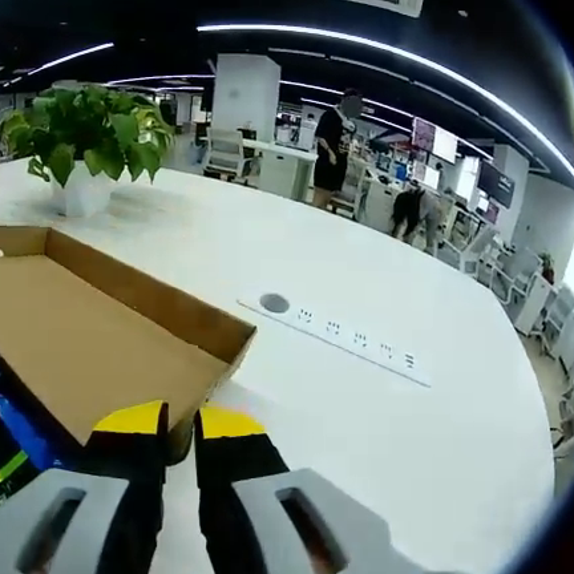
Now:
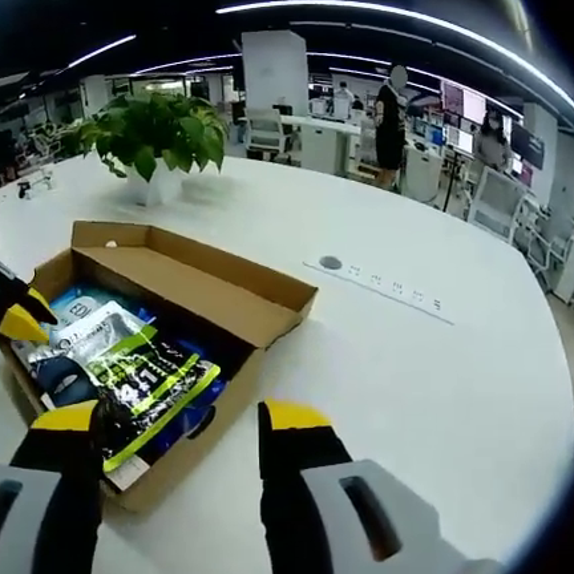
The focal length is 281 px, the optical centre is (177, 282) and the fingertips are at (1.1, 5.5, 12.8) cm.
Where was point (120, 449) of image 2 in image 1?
out of view
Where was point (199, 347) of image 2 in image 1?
[42, 435]
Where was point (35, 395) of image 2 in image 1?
out of view
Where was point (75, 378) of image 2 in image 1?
out of view
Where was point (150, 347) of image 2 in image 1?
out of view
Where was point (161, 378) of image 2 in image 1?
out of view
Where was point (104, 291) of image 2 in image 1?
out of view
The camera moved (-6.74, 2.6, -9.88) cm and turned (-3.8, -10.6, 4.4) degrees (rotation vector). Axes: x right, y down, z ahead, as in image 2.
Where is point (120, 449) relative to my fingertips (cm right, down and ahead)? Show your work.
Same point in image 1: out of view, so can't triangulate
Depth by eye ≈ 16.6 cm
Right of the camera ≈ -3.9 cm
Down from the camera ≈ 11.6 cm
From the fingertips = (right, down, depth) − fingertips = (-3.9, 11.6, 16.6) − (1.1, 5.5, 12.8) = (-5.0, 6.1, 3.8) cm
Is that point where the fingertips would close? no
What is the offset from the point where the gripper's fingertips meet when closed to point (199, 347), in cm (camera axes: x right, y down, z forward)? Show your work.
Same point in image 1: (42, 435)
Lens distortion: too large to triangulate
Depth by eye ≈ 25.2 cm
Right of the camera ≈ 2.1 cm
Down from the camera ≈ 6.0 cm
From the fingertips = (right, down, depth) − fingertips = (2.1, 6.0, 25.2) − (1.1, 5.5, 12.8) = (1.0, 0.5, 12.4) cm
Is that point where the fingertips would close? no
